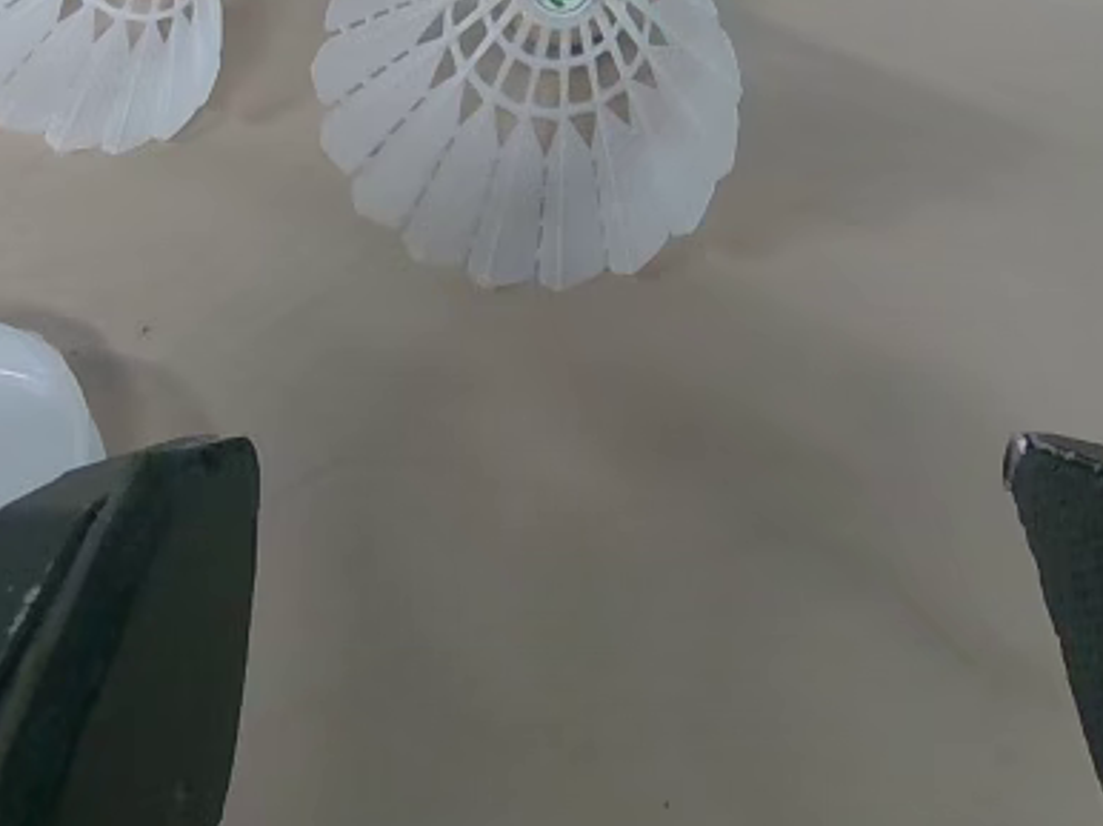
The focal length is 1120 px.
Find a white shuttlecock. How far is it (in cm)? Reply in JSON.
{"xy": [527, 75], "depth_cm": 19.7}
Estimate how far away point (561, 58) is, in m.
0.192
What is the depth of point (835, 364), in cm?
15.8
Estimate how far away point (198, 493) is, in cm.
8.0
